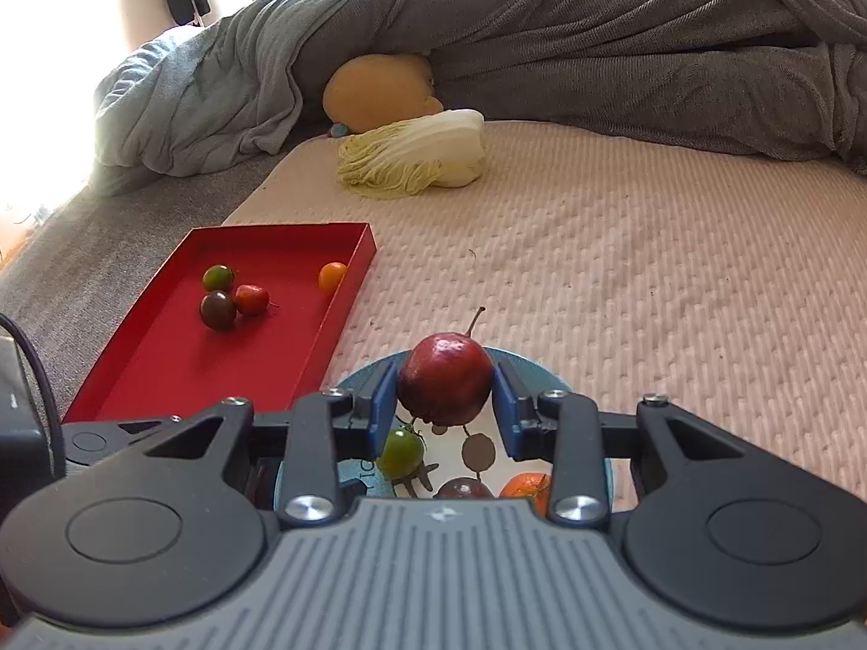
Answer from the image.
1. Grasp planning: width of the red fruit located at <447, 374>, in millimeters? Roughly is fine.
30 mm
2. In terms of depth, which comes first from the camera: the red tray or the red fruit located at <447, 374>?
The red fruit
